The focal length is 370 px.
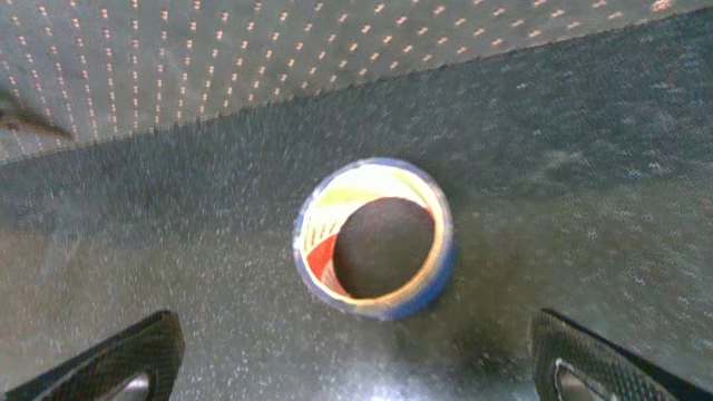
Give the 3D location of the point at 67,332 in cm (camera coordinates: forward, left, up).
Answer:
(30.6, 24.3, -10.9)

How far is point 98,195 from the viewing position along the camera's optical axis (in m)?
0.355

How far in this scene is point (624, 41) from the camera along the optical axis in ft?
0.814

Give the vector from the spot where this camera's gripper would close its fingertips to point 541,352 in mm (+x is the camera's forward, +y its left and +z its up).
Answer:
(-9, -47, -7)

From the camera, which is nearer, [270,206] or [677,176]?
[677,176]

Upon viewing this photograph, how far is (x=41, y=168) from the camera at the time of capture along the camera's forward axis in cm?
39.9

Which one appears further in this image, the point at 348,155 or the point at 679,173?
the point at 348,155

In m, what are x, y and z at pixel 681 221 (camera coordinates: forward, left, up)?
(0.203, -0.183, -0.010)

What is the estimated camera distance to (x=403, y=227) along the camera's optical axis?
252 millimetres

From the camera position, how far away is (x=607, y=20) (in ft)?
0.816

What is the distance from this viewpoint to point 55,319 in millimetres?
315

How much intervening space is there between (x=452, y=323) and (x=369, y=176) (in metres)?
0.103

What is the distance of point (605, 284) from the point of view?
204mm

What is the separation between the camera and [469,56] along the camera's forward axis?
0.277m

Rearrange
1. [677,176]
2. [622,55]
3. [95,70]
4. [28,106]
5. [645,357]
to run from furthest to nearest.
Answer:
[28,106], [95,70], [622,55], [677,176], [645,357]

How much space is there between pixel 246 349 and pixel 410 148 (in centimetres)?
18.4

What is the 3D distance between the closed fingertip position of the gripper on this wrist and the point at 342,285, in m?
0.155

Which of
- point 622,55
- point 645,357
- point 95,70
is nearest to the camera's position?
point 645,357

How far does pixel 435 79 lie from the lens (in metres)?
0.285

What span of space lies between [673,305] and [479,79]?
18.4 cm

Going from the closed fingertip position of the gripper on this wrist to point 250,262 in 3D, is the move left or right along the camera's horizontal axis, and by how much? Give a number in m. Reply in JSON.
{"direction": "left", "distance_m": 0.080}

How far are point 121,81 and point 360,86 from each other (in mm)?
200

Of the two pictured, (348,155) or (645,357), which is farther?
(348,155)

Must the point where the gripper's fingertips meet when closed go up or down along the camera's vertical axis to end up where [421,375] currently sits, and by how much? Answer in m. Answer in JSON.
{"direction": "down", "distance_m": 0.071}

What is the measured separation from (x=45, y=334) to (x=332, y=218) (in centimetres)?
27.9

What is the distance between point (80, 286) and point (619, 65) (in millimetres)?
458

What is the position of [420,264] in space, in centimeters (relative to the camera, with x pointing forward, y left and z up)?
(24.0, -4.3, -4.0)
